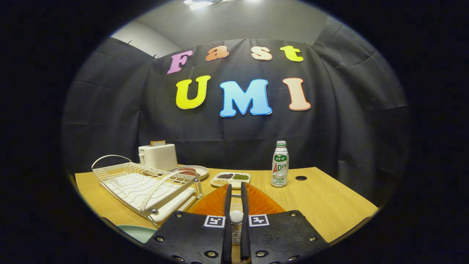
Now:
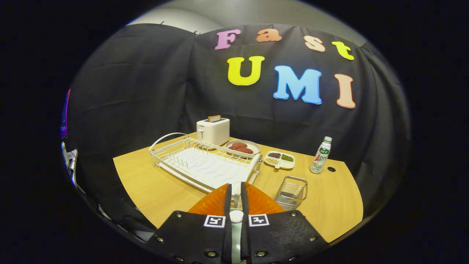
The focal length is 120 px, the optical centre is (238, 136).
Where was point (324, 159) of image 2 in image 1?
[284, 168]
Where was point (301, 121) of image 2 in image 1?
[254, 136]
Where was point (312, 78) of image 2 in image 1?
[258, 88]
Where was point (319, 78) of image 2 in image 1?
[266, 87]
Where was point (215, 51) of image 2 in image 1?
[167, 75]
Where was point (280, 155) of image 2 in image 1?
[232, 175]
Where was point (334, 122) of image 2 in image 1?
[291, 129]
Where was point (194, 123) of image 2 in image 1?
hidden
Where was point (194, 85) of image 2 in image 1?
[147, 112]
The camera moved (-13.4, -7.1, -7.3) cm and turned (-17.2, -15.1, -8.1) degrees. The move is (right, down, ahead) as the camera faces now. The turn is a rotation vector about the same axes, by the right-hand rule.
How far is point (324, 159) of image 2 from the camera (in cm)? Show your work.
In image 1: (284, 168)
Lens distortion: too large to triangulate
Estimated depth ≈ 43.3 cm
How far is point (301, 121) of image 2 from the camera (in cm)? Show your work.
In image 1: (254, 136)
Lens distortion: too large to triangulate
Estimated depth ≈ 74.7 cm
